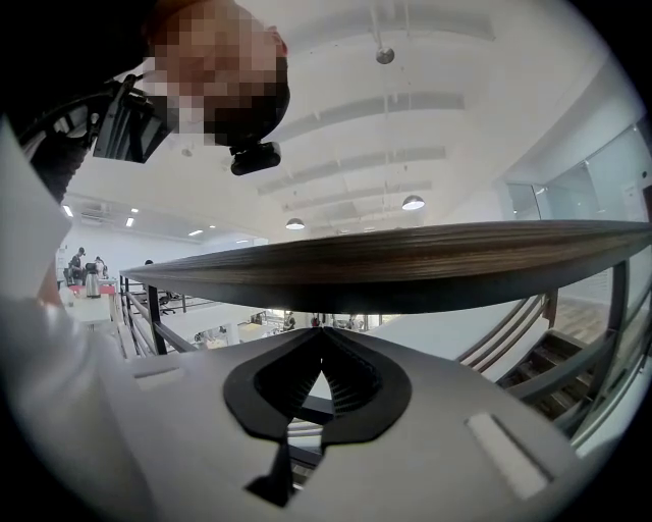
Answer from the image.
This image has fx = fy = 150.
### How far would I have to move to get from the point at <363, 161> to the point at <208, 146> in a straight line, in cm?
311.9 cm

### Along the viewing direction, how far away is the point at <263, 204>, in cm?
431.0 cm

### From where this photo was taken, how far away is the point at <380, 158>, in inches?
113.7 in

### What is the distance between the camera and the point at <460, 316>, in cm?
104.8 cm

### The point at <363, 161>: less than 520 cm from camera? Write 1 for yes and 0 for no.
1

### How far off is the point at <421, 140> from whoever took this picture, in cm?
226.2 cm

